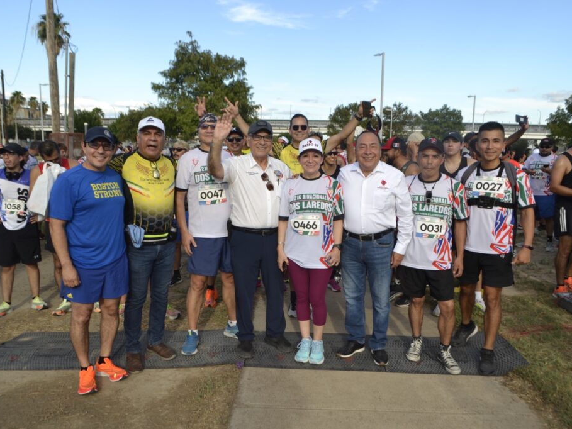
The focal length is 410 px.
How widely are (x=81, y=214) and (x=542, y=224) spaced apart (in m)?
11.5

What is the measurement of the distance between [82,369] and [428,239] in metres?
3.09

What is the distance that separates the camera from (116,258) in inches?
130

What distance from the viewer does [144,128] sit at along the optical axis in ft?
11.2

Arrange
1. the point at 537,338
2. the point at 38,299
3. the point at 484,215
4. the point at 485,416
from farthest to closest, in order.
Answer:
the point at 38,299 > the point at 537,338 > the point at 484,215 > the point at 485,416

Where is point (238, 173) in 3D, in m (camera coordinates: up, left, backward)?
(0.37, 0.43, -3.66)

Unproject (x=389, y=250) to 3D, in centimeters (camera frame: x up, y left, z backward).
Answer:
(-32, -92, -361)

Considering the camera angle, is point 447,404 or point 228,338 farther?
point 228,338

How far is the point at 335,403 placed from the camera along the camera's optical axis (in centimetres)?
312

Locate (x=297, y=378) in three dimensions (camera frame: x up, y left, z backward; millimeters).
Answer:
(-1399, -102, -3477)

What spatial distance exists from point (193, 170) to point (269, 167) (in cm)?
70

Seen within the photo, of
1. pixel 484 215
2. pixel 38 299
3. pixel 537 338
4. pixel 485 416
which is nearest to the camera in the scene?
pixel 485 416

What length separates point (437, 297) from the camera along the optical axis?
12.0ft

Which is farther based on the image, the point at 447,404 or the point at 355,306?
the point at 355,306

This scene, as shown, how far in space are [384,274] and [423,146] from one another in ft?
3.87

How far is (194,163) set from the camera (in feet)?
12.4

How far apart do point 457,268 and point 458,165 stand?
5.46 ft

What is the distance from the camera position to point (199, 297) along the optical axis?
4.01 m

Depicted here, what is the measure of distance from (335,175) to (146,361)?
302 centimetres

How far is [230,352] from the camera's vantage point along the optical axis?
391cm

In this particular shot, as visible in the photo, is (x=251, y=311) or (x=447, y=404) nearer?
(x=447, y=404)

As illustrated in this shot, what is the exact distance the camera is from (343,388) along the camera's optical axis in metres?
3.33

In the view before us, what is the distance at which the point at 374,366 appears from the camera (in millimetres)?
3678
